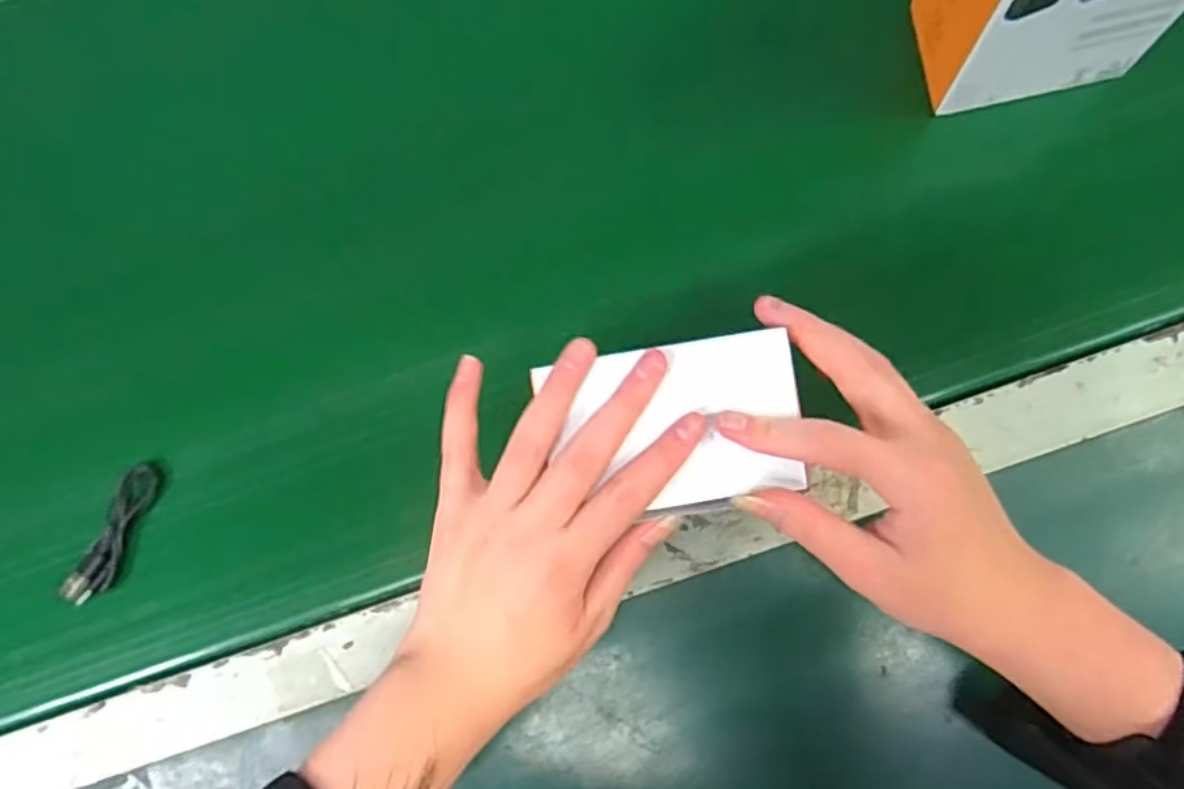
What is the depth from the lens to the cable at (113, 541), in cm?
38.9
